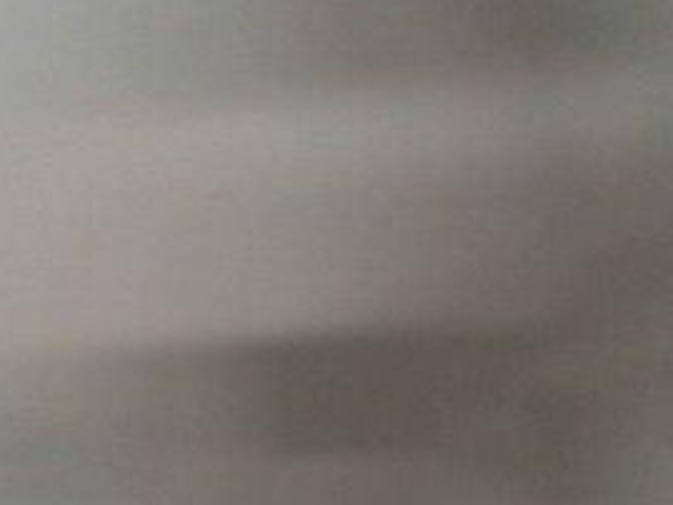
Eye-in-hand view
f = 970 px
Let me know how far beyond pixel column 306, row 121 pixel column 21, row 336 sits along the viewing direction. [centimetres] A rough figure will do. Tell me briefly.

About 3 cm.

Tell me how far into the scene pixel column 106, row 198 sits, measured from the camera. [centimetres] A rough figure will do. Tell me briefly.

About 23 cm.

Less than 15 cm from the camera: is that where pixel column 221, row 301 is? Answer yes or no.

No

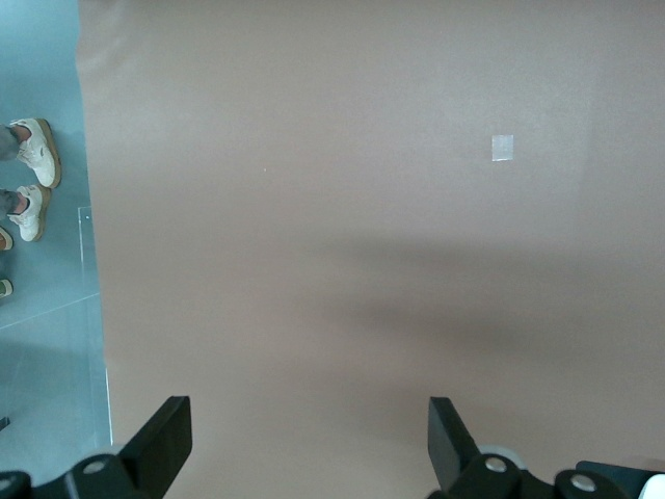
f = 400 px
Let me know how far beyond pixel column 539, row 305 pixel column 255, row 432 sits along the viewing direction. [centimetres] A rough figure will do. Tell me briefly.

About 19 cm.

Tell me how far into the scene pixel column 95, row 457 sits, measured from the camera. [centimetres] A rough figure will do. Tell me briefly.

About 11 cm.

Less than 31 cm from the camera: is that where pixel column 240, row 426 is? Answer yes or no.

No

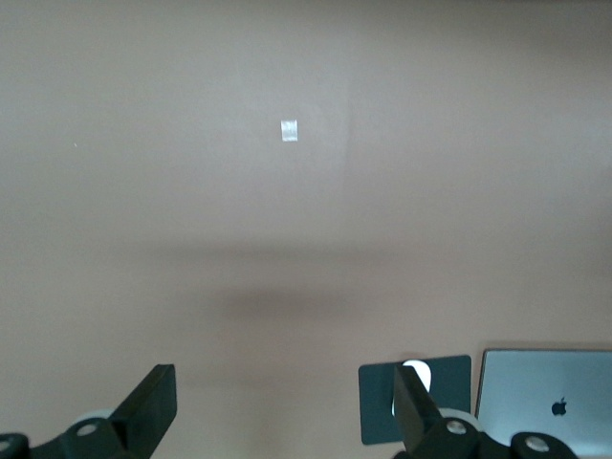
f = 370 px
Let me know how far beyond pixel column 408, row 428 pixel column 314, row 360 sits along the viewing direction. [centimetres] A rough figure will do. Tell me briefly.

About 52 cm.

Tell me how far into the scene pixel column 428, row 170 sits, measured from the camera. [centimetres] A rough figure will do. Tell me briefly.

About 61 cm.

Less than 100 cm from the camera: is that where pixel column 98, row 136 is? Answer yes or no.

Yes

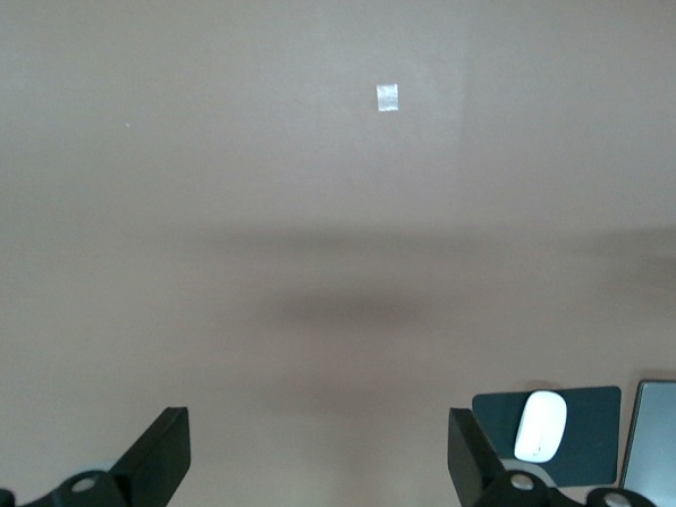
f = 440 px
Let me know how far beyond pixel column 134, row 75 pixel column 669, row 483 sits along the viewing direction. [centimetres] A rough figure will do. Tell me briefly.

About 9 cm.

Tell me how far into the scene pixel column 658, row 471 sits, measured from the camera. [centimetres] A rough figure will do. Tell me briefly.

About 62 cm.

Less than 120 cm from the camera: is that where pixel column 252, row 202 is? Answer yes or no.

Yes

